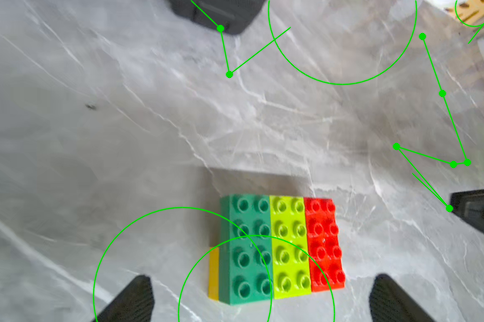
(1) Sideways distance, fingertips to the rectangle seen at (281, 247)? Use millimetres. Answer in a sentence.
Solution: The sideways correction needed to align the end effector with the rectangle seen at (281, 247) is 14 millimeters right.
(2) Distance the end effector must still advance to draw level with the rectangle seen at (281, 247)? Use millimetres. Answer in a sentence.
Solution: The gripper's remaining advance to be level with the rectangle seen at (281, 247) is 80 millimeters.
